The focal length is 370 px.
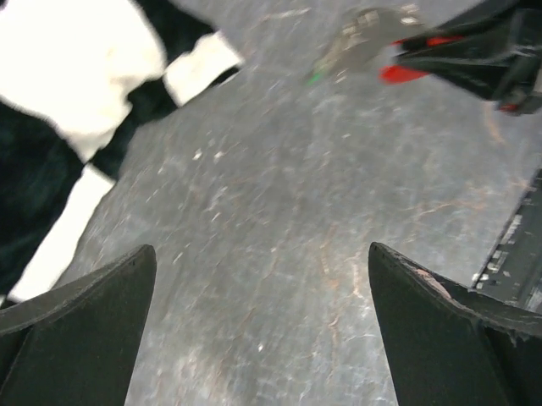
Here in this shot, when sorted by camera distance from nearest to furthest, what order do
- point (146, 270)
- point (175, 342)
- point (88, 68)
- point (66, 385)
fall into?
point (66, 385) < point (146, 270) < point (88, 68) < point (175, 342)

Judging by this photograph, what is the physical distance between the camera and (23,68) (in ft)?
0.905

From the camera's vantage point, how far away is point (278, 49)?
47.4 centimetres

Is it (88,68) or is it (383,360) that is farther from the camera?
(383,360)

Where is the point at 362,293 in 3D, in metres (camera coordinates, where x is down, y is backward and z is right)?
(0.101, -0.413, 0.103)

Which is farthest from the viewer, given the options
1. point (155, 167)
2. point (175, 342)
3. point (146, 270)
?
point (155, 167)

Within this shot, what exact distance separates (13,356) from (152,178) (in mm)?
368

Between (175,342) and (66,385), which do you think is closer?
(66,385)

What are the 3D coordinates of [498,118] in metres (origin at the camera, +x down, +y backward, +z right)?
(-0.112, -0.486, 0.300)

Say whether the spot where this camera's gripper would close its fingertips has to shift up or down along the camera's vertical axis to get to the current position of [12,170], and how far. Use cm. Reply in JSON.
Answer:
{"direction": "up", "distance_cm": 4.5}

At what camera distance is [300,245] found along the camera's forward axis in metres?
0.418

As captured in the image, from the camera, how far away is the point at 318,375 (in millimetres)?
388

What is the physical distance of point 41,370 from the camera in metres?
0.072

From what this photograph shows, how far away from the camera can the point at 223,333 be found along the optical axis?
0.387m

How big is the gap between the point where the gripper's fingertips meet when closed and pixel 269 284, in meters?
0.265

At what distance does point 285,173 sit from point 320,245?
3.68 inches

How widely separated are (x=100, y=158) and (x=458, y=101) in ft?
1.465

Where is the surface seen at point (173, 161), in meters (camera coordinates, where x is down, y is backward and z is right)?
(-0.049, -0.424, -0.114)

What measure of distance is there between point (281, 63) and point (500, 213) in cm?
33.2

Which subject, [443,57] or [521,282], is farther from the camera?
[521,282]

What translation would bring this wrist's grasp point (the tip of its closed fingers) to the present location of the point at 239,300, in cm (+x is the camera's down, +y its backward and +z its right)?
(8.7, -24.7, -3.0)

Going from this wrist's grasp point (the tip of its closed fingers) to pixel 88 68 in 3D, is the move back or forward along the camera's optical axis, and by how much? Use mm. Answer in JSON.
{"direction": "forward", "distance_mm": 160}

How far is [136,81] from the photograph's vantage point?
14.54 inches

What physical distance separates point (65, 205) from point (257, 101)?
24.6 centimetres

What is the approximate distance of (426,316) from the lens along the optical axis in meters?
0.095

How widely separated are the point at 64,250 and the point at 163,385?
6.69 inches

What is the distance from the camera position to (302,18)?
0.489m
